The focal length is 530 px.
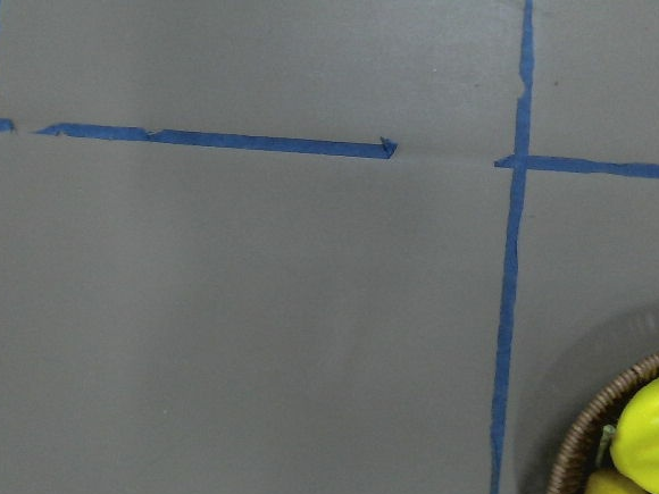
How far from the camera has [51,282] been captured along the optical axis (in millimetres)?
378

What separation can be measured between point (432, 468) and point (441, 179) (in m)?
0.200

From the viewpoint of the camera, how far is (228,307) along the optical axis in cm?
37.2

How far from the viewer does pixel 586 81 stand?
14.62 inches

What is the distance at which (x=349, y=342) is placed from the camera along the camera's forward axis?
36.8 cm

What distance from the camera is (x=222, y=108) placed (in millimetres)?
380

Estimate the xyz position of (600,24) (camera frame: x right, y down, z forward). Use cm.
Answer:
(19.0, -15.7, 37.3)

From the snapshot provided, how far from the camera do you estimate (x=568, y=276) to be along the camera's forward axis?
365mm

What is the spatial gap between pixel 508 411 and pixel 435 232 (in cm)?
13.3

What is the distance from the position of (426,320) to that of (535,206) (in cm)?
11.0

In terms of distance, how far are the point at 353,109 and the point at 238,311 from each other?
0.545 ft

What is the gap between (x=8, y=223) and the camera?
38.1 centimetres

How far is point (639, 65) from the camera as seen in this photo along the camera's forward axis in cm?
37.1

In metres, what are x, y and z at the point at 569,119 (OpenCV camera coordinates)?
(0.167, -0.089, 0.370)

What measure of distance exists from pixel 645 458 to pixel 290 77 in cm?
32.7

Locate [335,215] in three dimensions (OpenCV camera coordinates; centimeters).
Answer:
(0.4, -2.3, 37.3)

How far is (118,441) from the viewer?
370mm

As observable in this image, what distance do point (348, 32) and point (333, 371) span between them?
0.243 meters
